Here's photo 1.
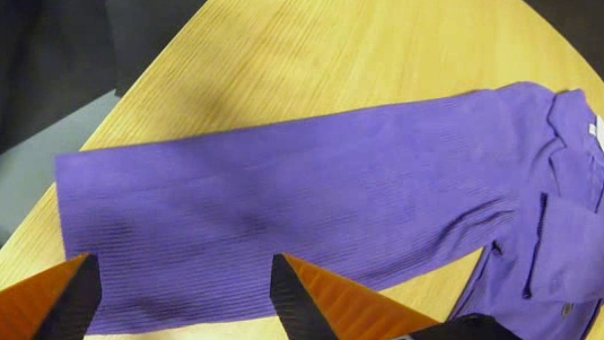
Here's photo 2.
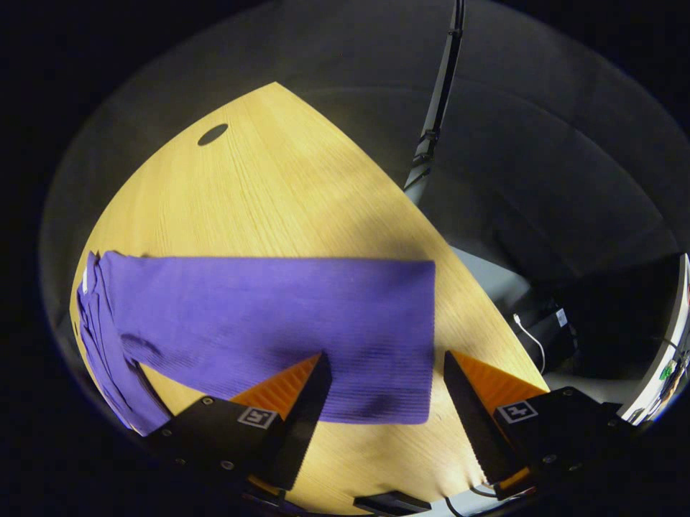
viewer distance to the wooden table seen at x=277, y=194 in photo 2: 19.0 centimetres
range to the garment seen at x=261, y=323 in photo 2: 15.3 centimetres
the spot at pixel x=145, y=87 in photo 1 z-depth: 23.8 centimetres
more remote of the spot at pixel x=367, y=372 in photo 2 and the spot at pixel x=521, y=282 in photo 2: the spot at pixel x=521, y=282 in photo 2
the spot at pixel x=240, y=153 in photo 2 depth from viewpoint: 22.1 centimetres
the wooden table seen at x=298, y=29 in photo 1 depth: 30.6 centimetres
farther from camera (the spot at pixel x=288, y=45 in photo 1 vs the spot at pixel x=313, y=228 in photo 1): the spot at pixel x=288, y=45 in photo 1
